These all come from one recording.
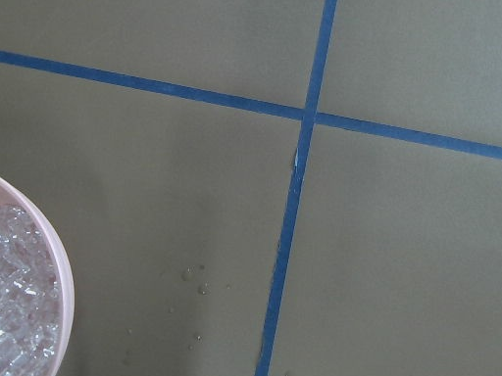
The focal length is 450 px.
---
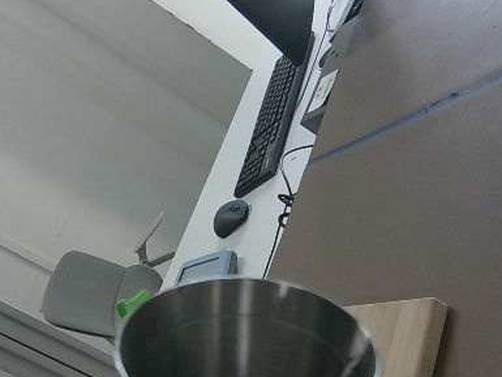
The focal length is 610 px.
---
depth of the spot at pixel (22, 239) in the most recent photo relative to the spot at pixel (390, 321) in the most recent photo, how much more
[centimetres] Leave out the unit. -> 197.2
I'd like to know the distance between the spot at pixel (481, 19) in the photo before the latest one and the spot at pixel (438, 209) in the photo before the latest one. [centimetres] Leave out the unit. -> 17.1
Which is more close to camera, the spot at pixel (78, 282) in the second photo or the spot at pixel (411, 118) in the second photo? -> spot at pixel (411, 118) in the second photo
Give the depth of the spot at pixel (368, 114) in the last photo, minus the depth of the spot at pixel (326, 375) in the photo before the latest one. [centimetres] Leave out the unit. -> 45.6
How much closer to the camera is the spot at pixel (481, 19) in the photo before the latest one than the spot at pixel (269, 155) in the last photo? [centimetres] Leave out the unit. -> 88.2
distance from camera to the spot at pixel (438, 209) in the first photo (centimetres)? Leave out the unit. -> 37.9
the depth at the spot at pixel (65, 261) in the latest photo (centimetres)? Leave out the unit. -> 215.9
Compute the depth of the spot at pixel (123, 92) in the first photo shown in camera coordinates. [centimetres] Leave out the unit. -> 37.6
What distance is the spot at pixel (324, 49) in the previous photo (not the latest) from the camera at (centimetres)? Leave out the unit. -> 38.6
